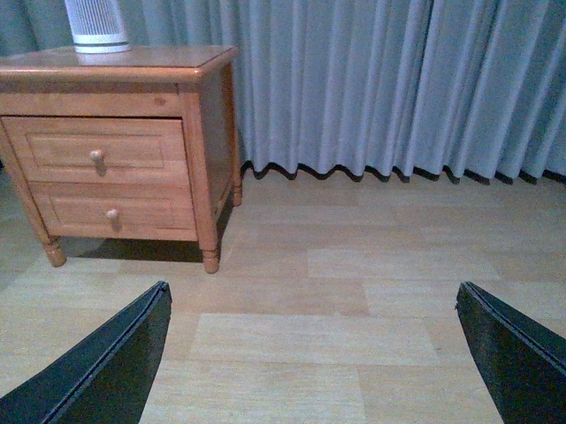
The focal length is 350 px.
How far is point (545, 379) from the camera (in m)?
0.072
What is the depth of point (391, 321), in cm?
78.6
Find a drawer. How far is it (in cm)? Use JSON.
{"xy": [104, 150], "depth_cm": 71.7}
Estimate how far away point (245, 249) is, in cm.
101.9
